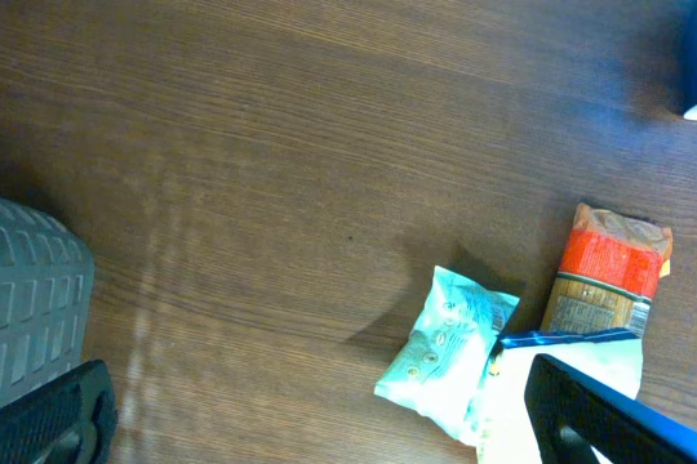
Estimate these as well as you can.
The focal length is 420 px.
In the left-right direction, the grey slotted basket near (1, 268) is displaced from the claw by 6.8 in left.
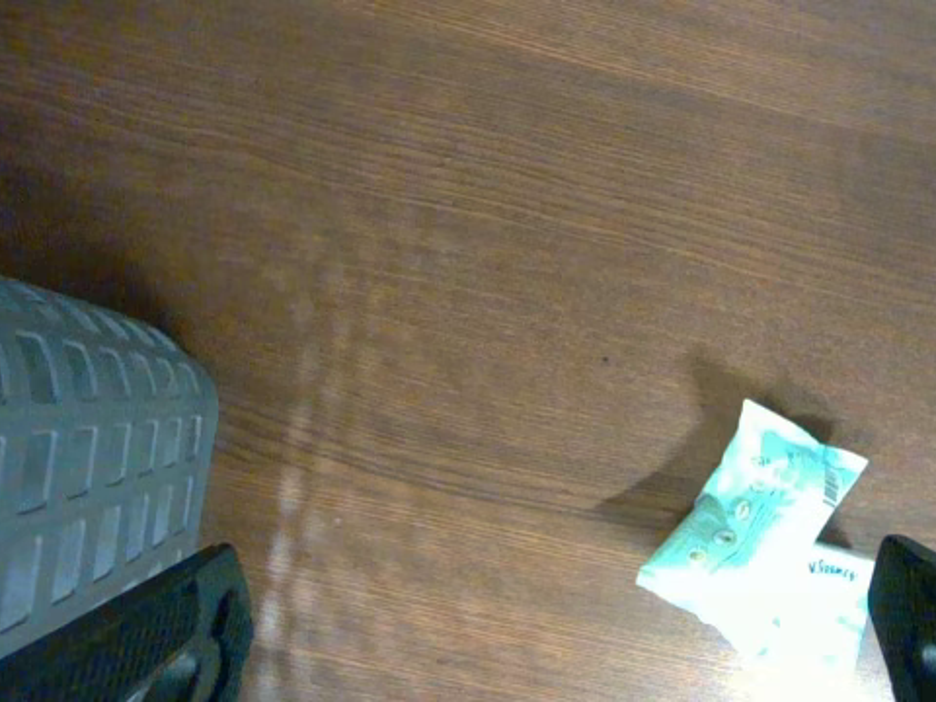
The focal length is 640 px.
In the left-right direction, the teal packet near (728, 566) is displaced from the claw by 3.5 in right.
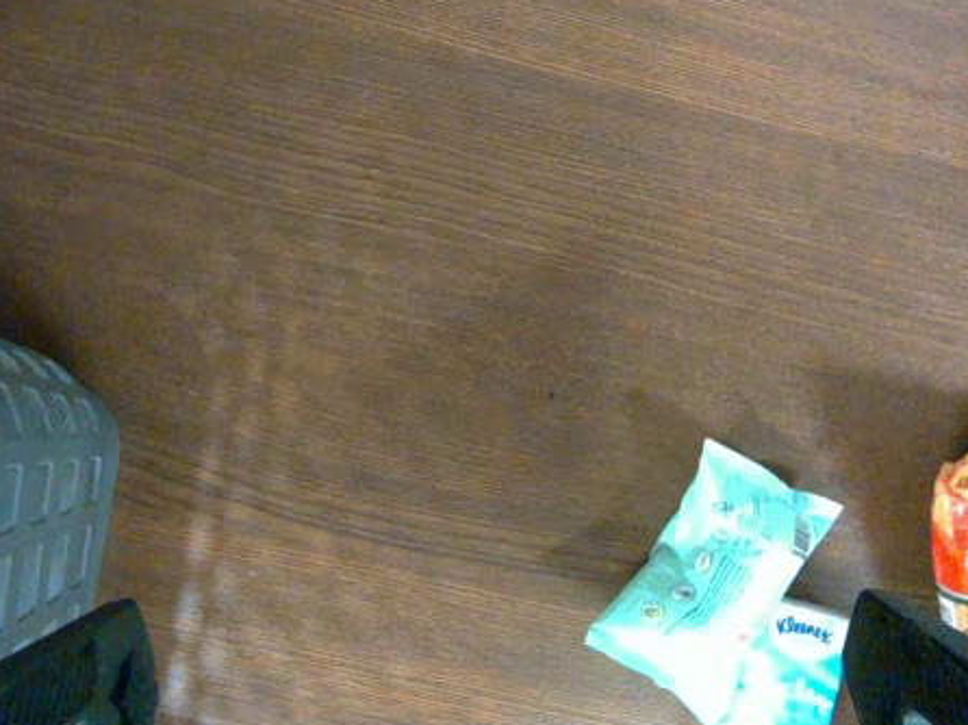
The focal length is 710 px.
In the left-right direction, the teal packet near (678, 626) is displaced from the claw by 3.3 in right.
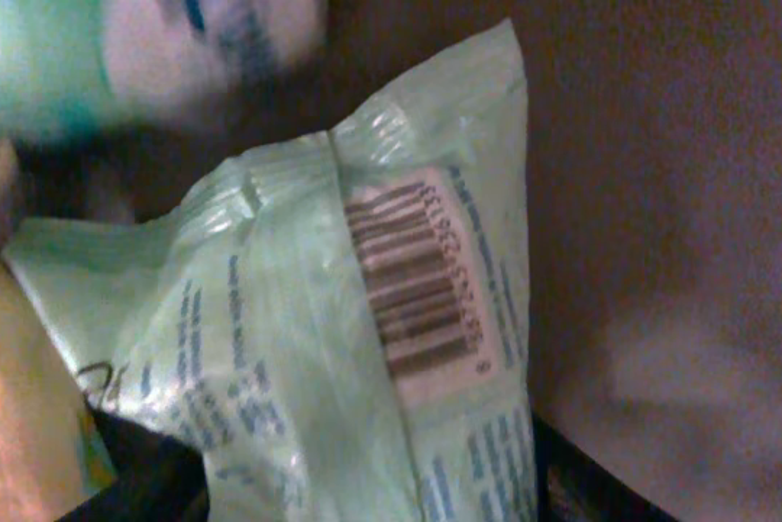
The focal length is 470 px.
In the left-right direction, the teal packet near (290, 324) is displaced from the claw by 0.4 in left.
